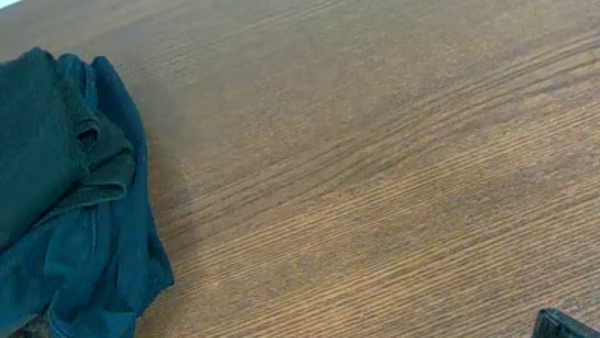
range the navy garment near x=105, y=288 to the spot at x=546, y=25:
31 cm
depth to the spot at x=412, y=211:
25 cm
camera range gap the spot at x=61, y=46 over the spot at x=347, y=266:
21 cm
